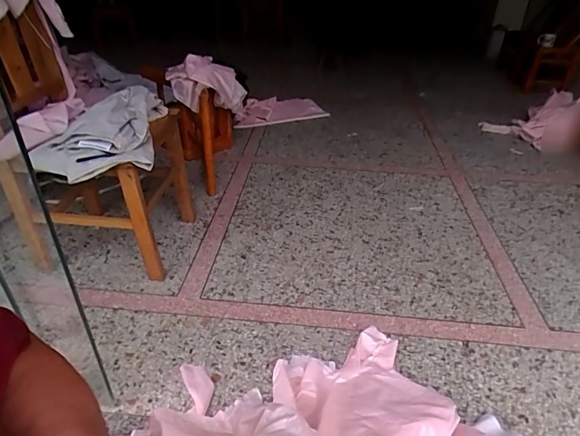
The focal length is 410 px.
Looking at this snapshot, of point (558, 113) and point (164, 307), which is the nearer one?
point (164, 307)

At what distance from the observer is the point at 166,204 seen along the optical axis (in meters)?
1.545

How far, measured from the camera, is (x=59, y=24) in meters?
1.106

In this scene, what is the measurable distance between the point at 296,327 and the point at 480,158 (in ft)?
4.008

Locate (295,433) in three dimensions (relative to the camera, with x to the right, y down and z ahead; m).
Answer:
(0.005, 0.213, 0.403)

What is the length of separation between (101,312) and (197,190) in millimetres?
696

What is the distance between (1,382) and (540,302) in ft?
4.213

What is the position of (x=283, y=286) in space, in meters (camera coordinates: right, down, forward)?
(-0.020, 0.203, 1.207)

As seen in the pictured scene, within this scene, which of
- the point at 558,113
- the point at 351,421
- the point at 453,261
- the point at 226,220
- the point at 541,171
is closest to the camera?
the point at 351,421

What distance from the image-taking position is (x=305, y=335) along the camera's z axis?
1074 millimetres

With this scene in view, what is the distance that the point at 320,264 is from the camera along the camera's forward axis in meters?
1.293

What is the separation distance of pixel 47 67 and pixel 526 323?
4.979ft

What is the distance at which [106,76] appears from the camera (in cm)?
248.9

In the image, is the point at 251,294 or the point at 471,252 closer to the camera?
the point at 251,294

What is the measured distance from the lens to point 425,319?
112.3 centimetres

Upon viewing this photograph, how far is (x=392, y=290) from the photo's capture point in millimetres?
1210

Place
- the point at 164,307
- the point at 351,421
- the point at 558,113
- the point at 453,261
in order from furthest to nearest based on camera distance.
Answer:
1. the point at 558,113
2. the point at 453,261
3. the point at 164,307
4. the point at 351,421

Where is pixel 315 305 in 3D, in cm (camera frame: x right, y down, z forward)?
(7.1, 24.8, 114.9)

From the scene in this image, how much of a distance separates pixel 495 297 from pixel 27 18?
1.520m

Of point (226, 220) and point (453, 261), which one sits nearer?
point (453, 261)

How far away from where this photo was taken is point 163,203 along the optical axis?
1.544m

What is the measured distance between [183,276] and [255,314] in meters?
0.281

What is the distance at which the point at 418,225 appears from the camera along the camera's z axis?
145.0 centimetres
